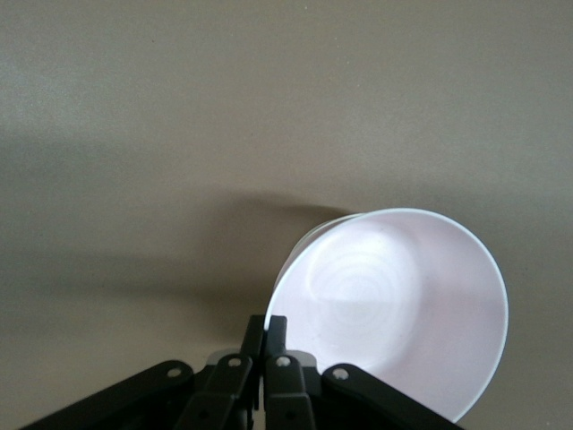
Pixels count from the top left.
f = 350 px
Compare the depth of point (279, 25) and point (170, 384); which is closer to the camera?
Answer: point (170, 384)
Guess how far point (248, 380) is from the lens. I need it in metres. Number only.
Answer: 0.114
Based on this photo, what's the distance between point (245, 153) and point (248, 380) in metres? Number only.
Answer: 0.164
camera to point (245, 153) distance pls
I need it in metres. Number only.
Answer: 0.244
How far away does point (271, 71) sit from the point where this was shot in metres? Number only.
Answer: 0.238
